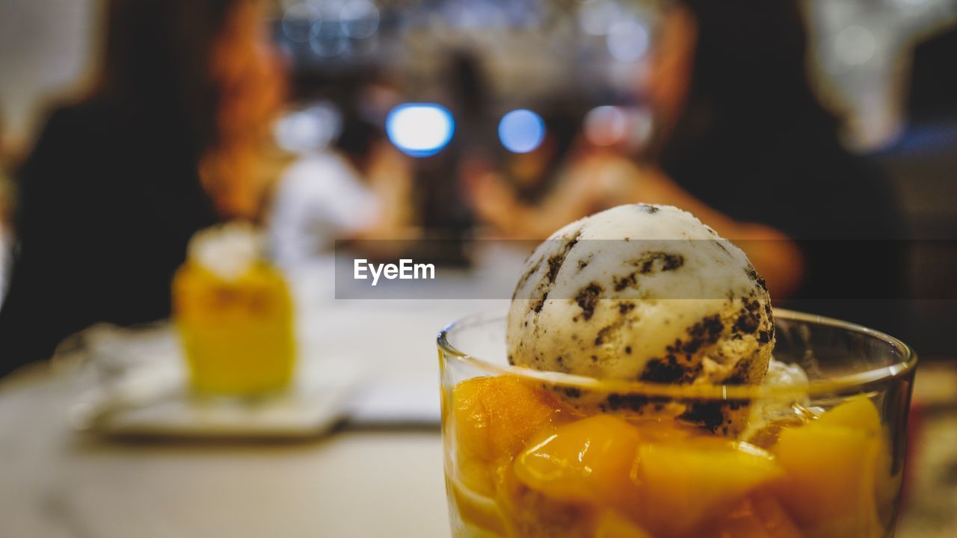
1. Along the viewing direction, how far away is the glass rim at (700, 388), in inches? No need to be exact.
6
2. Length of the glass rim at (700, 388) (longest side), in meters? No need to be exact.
0.09
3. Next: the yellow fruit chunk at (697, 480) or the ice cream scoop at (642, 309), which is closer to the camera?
yellow fruit chunk
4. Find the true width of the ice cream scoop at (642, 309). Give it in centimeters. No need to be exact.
5
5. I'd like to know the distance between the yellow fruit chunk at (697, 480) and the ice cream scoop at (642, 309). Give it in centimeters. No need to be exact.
4
